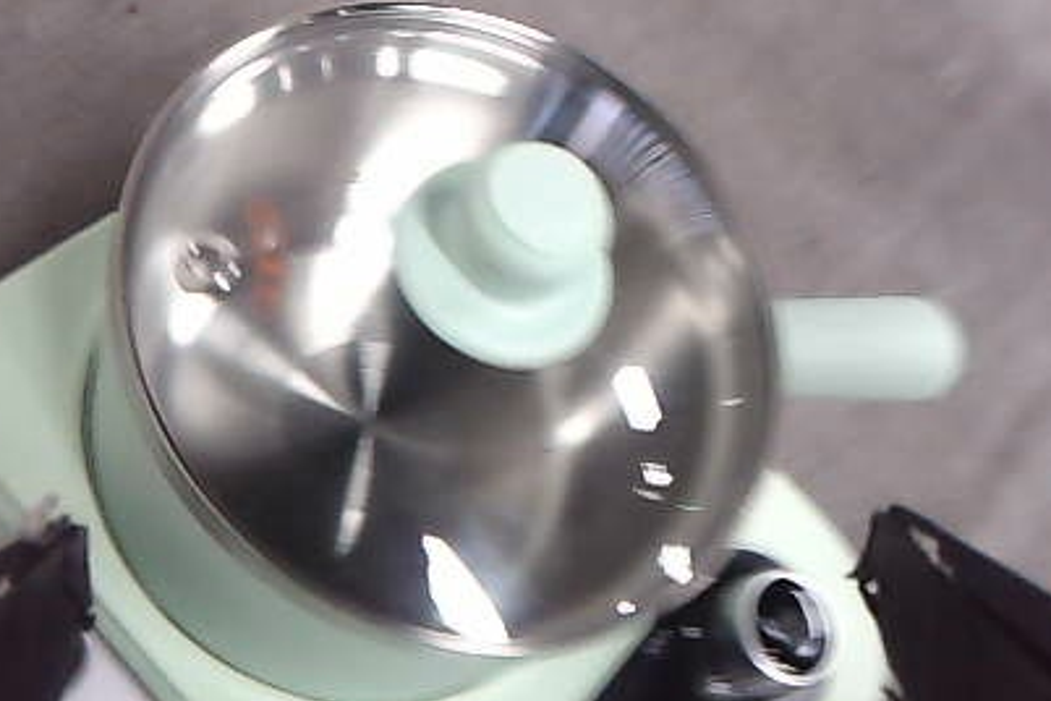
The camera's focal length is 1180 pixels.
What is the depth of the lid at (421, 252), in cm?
27.1
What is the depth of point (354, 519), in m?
0.239
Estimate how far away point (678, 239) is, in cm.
29.4
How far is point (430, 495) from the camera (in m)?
0.246
